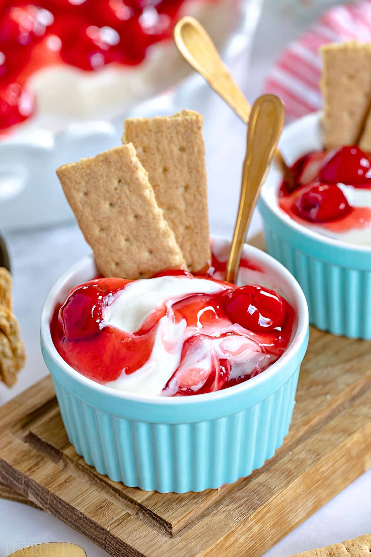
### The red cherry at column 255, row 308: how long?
2.1 cm.

